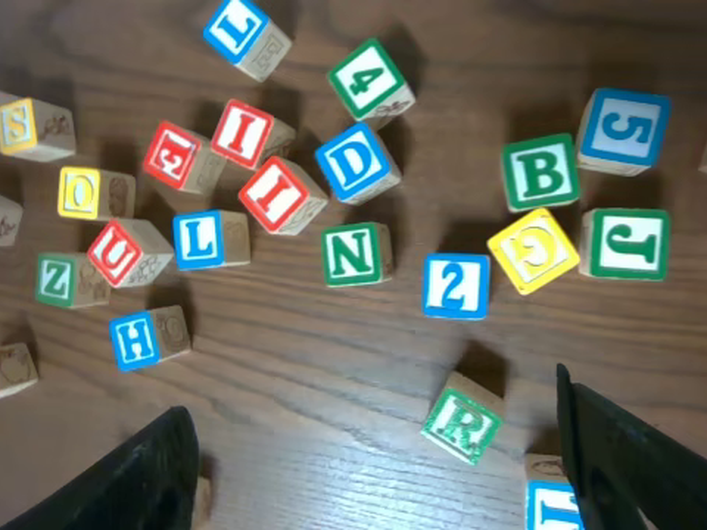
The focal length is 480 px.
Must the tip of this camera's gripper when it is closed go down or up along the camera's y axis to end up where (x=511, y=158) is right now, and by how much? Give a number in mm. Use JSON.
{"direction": "up", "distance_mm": 83}

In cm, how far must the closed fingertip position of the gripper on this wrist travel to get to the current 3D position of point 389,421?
18.0

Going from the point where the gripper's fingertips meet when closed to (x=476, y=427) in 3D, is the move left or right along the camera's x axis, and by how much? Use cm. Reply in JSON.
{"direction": "right", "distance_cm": 5.6}

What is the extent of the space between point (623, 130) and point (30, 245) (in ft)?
1.22

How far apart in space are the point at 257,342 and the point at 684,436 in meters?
0.23

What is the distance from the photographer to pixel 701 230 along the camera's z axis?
0.719ft

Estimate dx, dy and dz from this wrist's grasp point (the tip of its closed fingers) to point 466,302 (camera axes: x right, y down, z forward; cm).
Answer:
(5.1, -1.7, 12.7)

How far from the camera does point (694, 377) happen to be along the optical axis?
0.22m

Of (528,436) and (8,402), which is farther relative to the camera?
(8,402)

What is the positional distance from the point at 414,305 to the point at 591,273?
0.09 m

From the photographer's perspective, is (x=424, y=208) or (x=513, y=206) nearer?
(x=513, y=206)

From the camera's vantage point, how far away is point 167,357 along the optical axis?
279mm

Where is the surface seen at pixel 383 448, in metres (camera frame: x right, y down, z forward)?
(0.017, 0.103, 0.268)

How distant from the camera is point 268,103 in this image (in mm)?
282

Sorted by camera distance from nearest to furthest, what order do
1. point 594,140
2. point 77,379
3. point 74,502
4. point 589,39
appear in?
point 74,502, point 594,140, point 589,39, point 77,379

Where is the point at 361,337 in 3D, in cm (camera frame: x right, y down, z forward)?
(0.5, 4.1, 27.0)

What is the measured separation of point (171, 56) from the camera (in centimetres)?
30.0

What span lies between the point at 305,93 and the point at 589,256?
0.576 feet

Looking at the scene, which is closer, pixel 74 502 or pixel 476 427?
pixel 74 502

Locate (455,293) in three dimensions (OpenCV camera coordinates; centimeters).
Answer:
(4.8, 1.3, 22.4)

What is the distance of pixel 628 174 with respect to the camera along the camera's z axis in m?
0.23

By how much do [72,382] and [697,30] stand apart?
0.42 m

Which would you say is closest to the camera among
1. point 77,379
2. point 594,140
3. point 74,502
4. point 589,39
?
point 74,502

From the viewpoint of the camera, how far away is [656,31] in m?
0.22

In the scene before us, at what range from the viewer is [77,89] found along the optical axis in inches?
12.70

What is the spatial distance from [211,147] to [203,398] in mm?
153

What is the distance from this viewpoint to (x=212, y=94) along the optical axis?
29.3 cm
